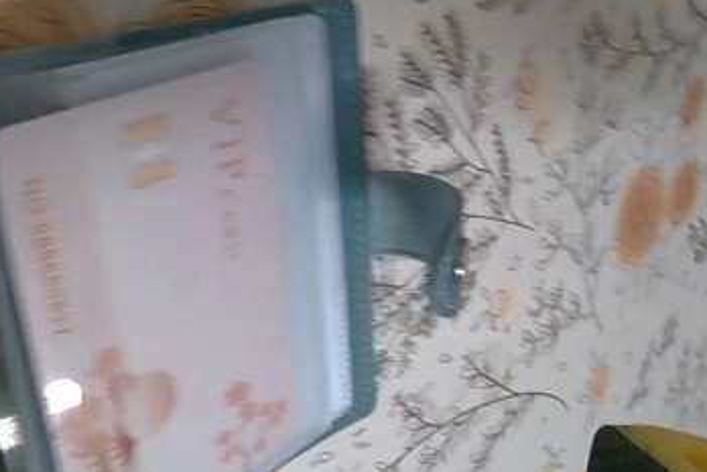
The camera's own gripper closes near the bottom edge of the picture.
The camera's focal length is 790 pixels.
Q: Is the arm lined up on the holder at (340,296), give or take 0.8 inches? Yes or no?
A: no
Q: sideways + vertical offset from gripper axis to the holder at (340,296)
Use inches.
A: It's 0.4 inches to the right and 1.2 inches down.
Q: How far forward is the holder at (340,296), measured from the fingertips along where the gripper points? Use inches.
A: The holder at (340,296): 3.1 inches.
